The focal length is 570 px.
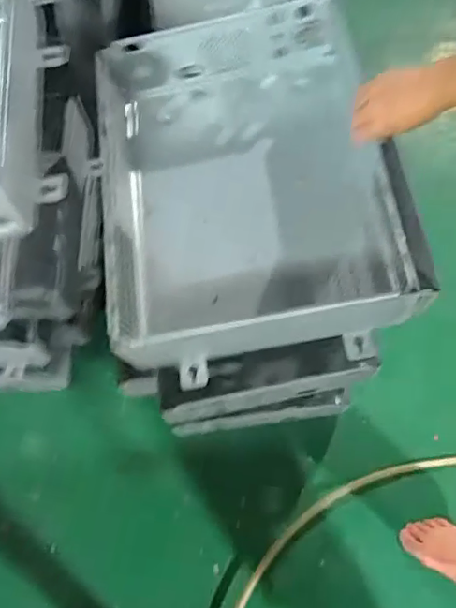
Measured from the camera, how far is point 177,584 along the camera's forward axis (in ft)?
3.475

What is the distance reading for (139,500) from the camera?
1.137 metres

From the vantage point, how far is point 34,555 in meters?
1.071

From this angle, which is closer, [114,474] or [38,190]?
[38,190]

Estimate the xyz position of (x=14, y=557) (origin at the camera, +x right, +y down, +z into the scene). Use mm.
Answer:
(-379, 447, 1063)

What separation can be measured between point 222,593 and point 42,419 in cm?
46.2

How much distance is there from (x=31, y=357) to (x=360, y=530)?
2.118ft

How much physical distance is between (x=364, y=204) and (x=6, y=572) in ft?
2.908

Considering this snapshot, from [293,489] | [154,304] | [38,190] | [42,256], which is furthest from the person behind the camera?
[293,489]

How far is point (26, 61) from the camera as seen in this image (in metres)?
0.729

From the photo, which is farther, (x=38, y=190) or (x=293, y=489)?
(x=293, y=489)

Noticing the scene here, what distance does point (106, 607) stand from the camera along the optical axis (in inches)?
41.00

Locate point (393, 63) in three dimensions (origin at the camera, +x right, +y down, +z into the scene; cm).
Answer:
(48.7, -70.9, 161.0)

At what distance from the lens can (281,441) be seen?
1.109 meters

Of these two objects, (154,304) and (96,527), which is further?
(96,527)

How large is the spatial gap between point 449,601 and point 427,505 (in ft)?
0.512

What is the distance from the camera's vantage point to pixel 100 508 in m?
1.125

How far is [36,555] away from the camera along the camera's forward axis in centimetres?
107.3

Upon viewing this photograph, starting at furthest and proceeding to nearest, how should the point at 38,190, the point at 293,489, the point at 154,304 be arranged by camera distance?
1. the point at 293,489
2. the point at 154,304
3. the point at 38,190

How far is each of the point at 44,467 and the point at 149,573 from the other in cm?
27.8

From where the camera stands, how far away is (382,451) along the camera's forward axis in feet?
3.641

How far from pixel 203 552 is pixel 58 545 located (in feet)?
0.869

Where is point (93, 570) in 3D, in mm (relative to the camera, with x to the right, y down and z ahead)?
(-241, 476, 1074)
